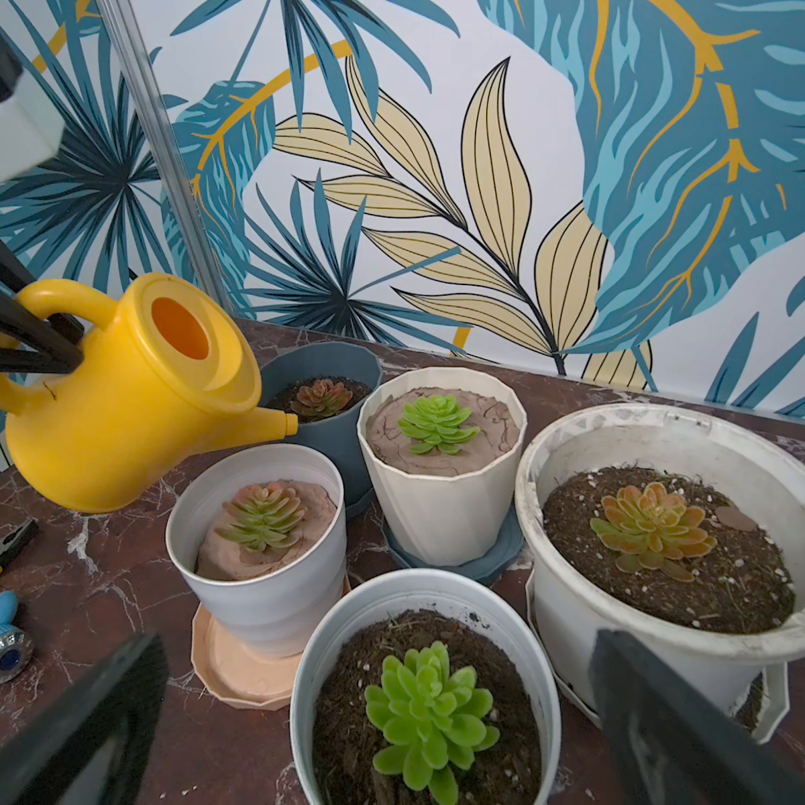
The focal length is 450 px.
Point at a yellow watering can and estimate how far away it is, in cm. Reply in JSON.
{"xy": [155, 400], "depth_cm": 24.2}
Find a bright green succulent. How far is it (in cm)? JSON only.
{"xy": [428, 708], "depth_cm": 21.5}
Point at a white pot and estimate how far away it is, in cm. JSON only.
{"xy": [267, 610], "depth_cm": 30.7}
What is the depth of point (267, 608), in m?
0.306
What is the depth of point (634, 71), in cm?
43.6
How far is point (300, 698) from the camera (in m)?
0.232
